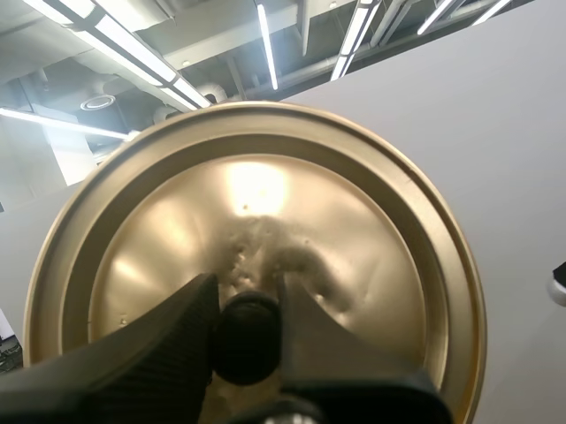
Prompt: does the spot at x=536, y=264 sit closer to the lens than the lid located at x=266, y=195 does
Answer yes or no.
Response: no

